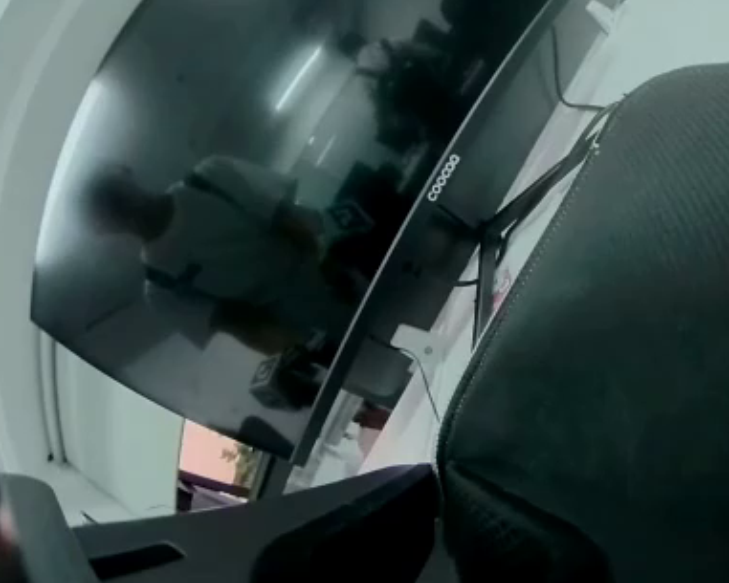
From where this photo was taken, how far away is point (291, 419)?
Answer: 26.7 cm
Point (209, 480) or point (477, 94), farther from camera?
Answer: point (209, 480)
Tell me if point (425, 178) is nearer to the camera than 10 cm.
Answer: no
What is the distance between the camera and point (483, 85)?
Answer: 21.2 cm
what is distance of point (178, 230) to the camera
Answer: 23.8 cm
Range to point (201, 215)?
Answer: 23.5 cm
